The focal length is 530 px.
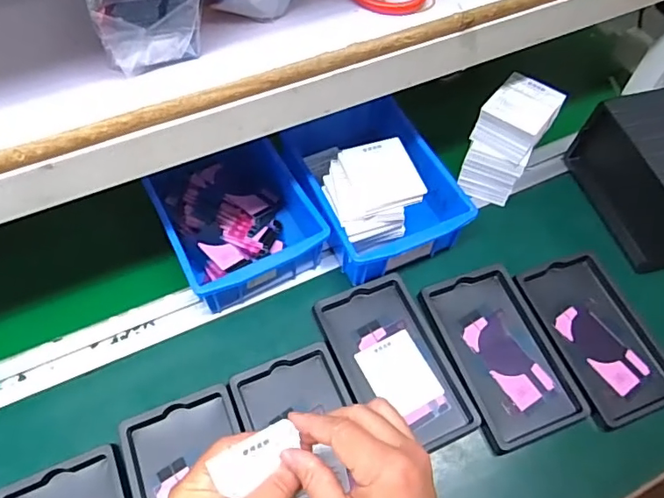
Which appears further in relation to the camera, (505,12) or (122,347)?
(122,347)

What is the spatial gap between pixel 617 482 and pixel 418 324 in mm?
209

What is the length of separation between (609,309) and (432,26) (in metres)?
0.326

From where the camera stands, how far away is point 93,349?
19.21 inches

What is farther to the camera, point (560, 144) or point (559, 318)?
point (560, 144)

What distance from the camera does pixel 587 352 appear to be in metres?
0.499

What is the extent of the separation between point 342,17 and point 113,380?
1.188ft

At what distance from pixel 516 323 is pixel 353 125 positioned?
0.279 m

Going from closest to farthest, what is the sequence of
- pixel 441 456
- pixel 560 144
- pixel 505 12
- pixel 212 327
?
pixel 505 12, pixel 441 456, pixel 212 327, pixel 560 144

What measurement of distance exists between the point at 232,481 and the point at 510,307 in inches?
12.21

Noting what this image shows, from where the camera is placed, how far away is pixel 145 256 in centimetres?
53.5

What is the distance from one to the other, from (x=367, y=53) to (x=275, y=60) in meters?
0.068

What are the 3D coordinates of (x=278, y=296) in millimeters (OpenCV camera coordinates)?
(-53, 47, 520)

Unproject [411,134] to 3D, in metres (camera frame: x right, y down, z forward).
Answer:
(0.084, -0.120, 0.555)

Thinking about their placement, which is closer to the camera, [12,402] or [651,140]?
[12,402]

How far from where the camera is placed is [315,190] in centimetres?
50.5

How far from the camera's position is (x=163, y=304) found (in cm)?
50.9

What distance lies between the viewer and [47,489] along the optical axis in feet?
1.379

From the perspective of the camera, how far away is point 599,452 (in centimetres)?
45.4

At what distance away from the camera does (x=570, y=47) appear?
742mm

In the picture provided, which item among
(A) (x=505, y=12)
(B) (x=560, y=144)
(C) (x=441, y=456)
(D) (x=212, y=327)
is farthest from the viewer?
(B) (x=560, y=144)

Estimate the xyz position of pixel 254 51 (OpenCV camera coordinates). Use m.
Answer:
(-0.052, -0.134, 0.357)

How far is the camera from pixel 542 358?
490 mm
